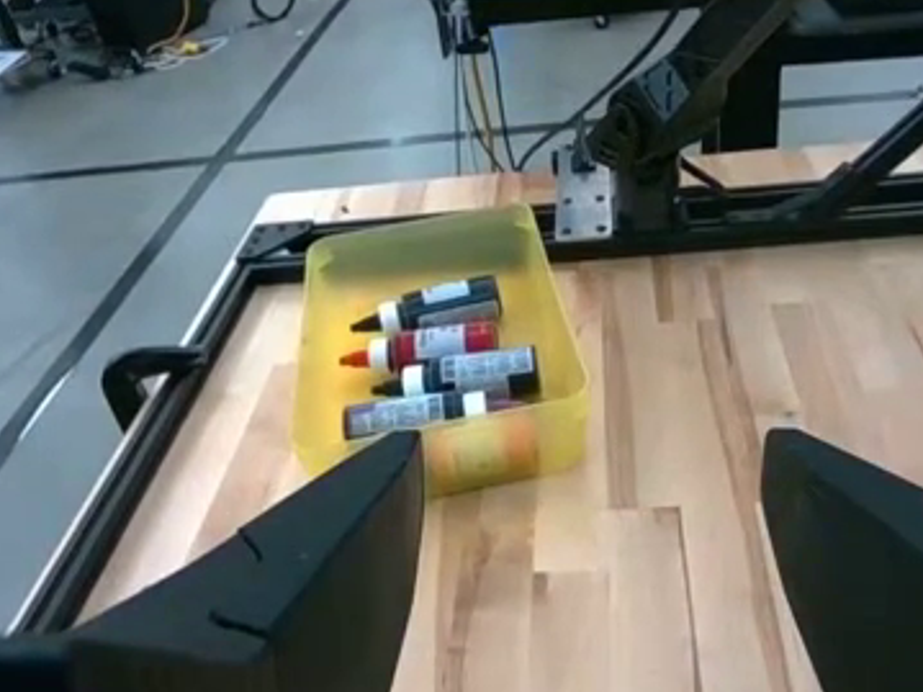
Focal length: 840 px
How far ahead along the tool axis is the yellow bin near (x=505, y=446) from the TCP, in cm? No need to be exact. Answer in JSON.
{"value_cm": 36}
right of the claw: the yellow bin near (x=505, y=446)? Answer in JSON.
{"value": false}
